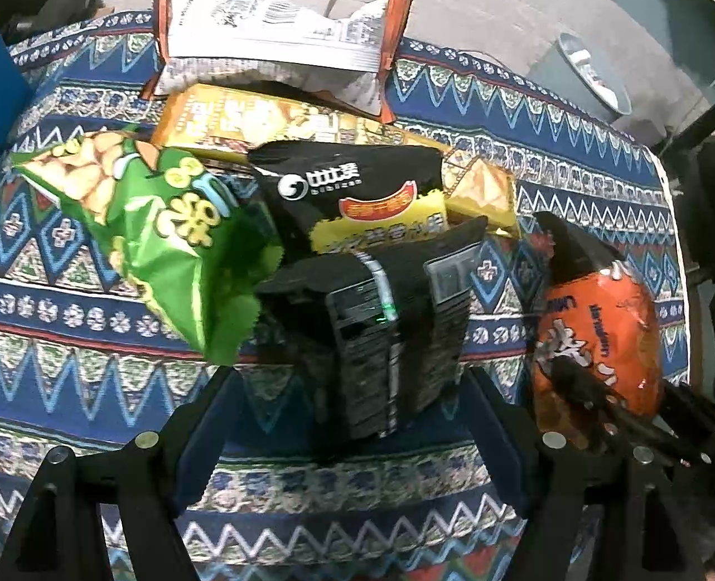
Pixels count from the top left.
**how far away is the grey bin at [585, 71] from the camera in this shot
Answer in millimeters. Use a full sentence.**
The camera is separated from the grey bin at [585, 71] by 505 mm.

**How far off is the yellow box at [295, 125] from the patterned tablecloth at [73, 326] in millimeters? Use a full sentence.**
The 3D distance between the patterned tablecloth at [73, 326] and the yellow box at [295, 125] comes to 152 mm.

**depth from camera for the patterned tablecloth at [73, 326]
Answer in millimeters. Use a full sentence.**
The z-distance from the camera to the patterned tablecloth at [73, 326] is 125 mm.

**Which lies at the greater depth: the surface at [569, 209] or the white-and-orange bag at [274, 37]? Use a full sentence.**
As for the surface at [569, 209] and the white-and-orange bag at [274, 37], the farther away is the surface at [569, 209].

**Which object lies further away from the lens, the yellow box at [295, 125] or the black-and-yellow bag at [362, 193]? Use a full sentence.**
Measured from the camera, the farther of the yellow box at [295, 125] and the black-and-yellow bag at [362, 193] is the yellow box.

